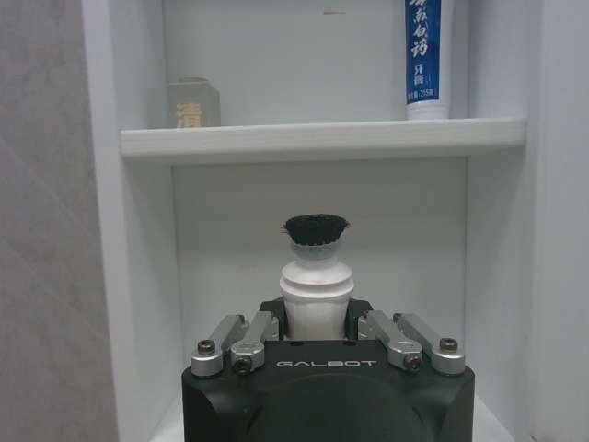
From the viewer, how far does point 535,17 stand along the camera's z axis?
214 millimetres

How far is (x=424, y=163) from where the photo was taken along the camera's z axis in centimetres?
32.7

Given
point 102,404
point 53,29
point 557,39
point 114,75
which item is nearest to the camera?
point 557,39

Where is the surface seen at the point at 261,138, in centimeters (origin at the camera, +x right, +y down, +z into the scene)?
(-2.3, -5.9, 24.8)

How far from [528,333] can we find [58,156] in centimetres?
41.3

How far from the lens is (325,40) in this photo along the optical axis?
0.32 meters

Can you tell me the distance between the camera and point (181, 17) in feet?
1.03

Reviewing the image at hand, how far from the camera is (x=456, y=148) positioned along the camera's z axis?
0.26 m

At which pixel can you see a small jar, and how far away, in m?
[193, 101], 0.273 m

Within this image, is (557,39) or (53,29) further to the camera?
(53,29)

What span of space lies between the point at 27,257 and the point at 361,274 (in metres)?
0.32

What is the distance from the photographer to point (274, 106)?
0.32 meters

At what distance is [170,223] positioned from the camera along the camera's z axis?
322 millimetres

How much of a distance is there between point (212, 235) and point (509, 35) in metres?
0.28

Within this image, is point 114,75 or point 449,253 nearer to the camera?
point 114,75

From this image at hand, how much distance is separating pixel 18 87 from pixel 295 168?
27.1cm

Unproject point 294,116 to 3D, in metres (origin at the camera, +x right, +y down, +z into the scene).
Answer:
(-0.002, -0.097, 0.324)

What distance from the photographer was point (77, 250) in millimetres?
348

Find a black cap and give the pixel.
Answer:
[316,228]
